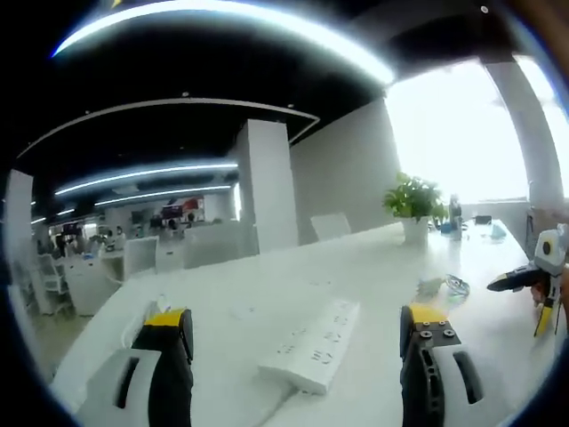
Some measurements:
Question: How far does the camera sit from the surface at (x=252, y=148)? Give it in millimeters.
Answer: 2751 millimeters

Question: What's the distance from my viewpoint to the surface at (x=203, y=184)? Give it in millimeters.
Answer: 4569 millimeters

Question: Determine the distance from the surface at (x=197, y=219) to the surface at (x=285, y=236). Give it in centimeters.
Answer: 286.2 centimeters

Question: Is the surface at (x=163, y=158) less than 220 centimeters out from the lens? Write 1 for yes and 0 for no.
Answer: 0

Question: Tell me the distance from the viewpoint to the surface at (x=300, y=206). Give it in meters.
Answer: 4.301 meters

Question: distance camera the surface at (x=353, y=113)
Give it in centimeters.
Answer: 258.5 centimeters

